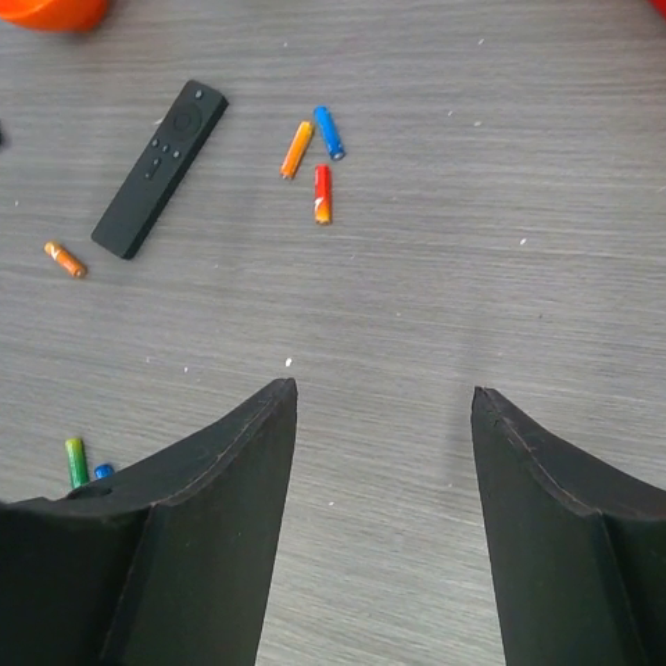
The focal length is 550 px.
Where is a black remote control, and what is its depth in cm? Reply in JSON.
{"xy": [157, 174], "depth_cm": 41.5}
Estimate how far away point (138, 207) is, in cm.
41.4
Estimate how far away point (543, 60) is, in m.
0.36
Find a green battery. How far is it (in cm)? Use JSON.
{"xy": [74, 444], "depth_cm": 39.0}
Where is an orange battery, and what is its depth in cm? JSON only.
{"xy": [304, 132], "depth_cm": 39.0}
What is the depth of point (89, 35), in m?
0.48
